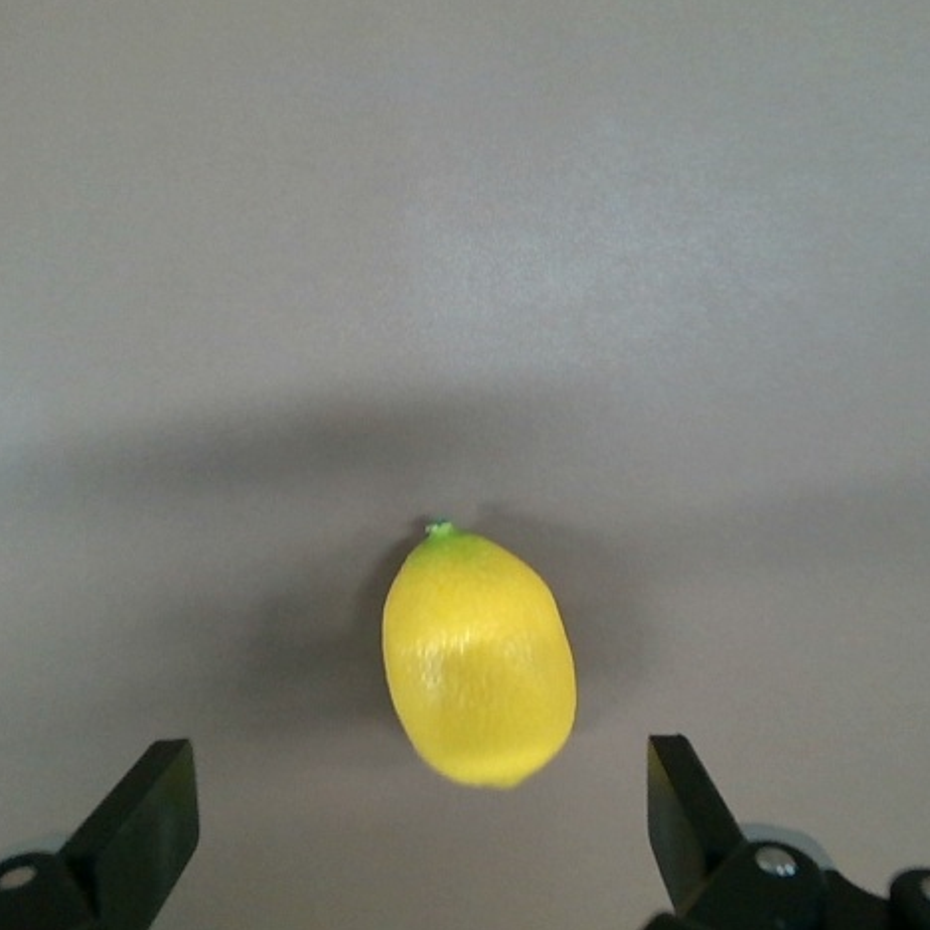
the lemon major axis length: 92 millimeters
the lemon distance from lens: 232 millimeters
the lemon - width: 59 millimeters
